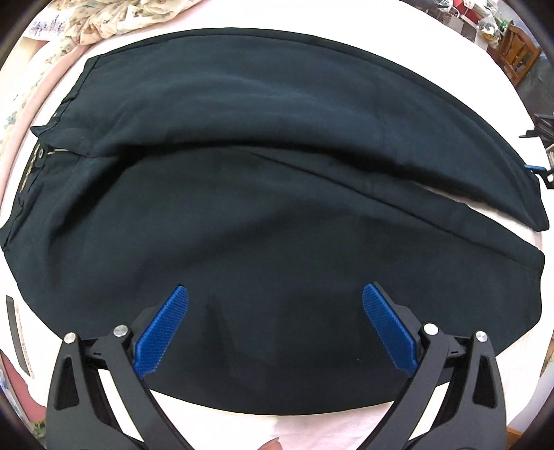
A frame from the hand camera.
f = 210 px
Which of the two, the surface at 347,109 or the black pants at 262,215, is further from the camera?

the surface at 347,109

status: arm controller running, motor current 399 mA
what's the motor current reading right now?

the motor current is 399 mA.

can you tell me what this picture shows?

a pair of dark pants lies folded on a white surface, with black gripper fingers with blue pads reaching in from the bottom.

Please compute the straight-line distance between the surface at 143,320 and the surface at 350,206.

6in

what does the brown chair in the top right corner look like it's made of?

wood

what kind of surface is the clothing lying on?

it's lying on a plain white surface.

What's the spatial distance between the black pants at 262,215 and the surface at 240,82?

5in

